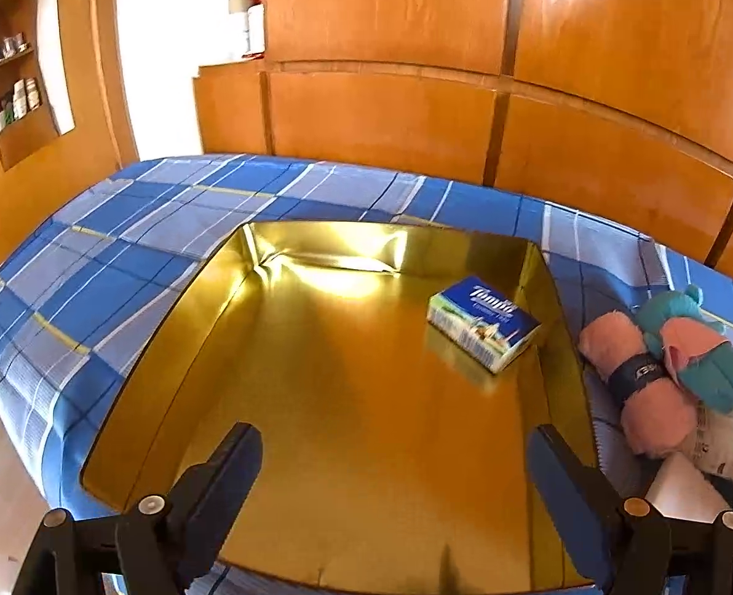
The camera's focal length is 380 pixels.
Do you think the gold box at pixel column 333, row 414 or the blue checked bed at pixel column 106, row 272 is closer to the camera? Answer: the gold box
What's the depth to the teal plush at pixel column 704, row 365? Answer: 17.3 cm
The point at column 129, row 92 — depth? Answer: 131.9 cm
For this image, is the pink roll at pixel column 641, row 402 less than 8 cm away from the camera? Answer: nope
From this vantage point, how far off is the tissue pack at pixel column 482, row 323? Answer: 25.6 cm
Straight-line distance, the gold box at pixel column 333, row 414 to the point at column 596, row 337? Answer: 20.3 cm
